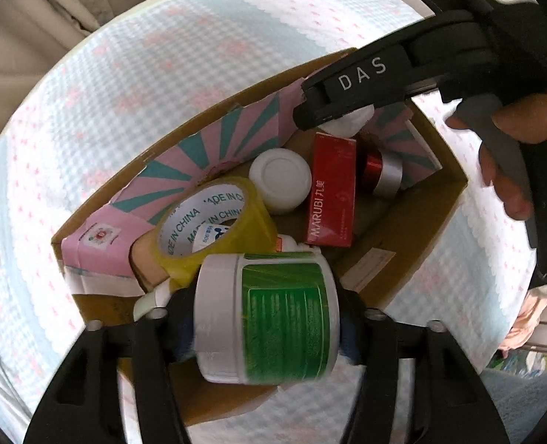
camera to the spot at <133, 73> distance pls 23.4 cm
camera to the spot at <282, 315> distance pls 6.9 cm
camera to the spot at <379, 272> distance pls 15.0 cm
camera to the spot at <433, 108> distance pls 27.1 cm
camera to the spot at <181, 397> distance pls 12.7 cm
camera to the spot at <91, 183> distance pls 21.0 cm
